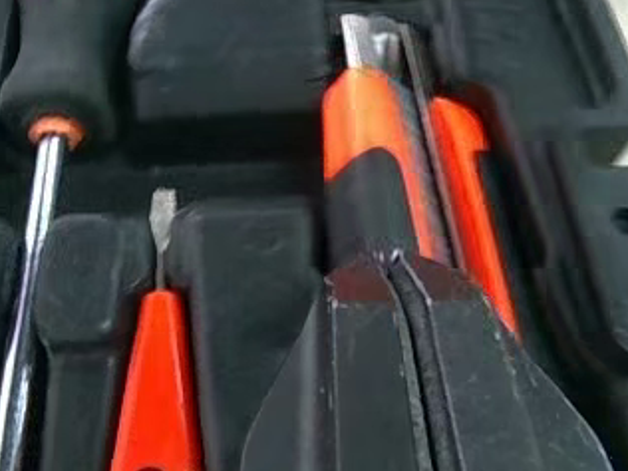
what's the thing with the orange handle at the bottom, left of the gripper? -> it's a small flathead screwdriver.
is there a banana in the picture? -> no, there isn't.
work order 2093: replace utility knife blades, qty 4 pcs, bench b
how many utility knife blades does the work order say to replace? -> it says to replace 4 pcs.
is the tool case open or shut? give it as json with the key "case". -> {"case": "open"}
Checking: how far is the spot at pixel <161, 291> from my camera right now (mm)? Roughly is fine. -> 117 mm
